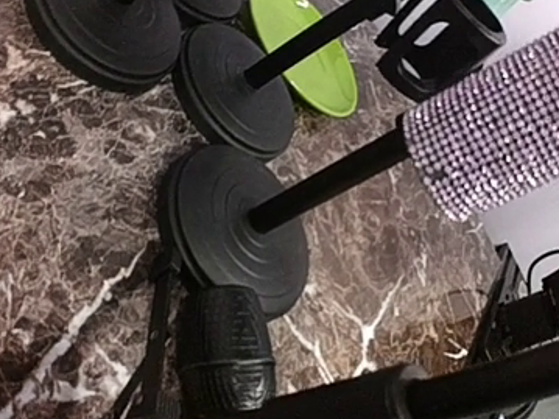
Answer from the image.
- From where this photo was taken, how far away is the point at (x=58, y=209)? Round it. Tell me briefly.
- The camera is separated from the point at (x=58, y=209) by 9 inches.
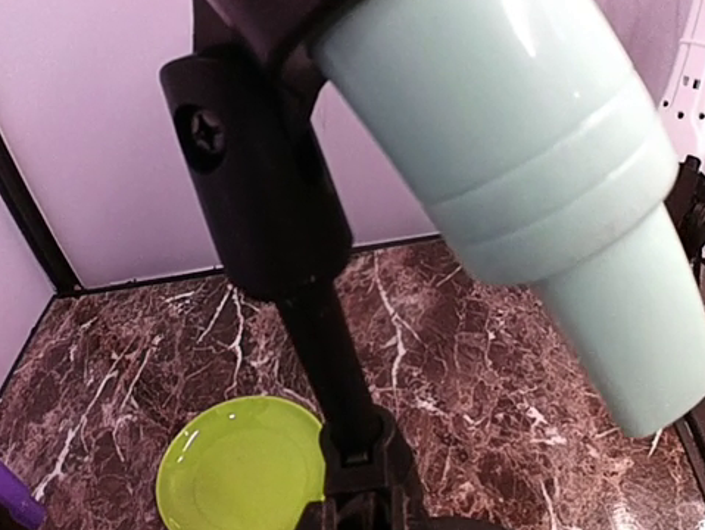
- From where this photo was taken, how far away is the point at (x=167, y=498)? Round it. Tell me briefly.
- The camera is separated from the point at (x=167, y=498) by 14 inches.
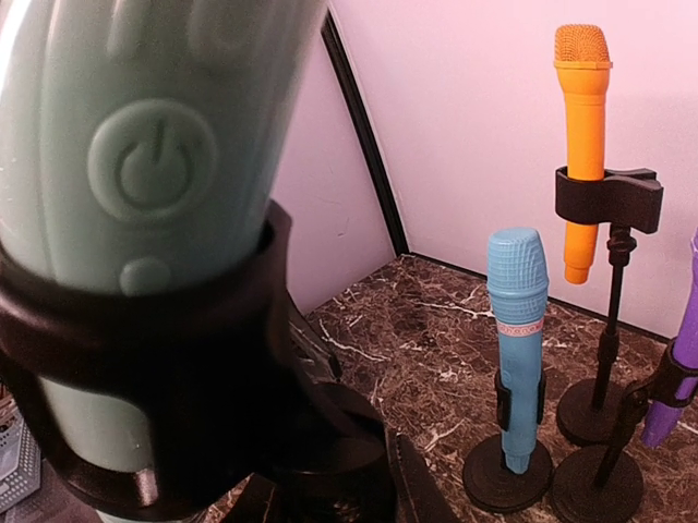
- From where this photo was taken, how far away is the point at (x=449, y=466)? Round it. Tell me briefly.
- The camera is separated from the point at (x=449, y=466) by 16 inches.
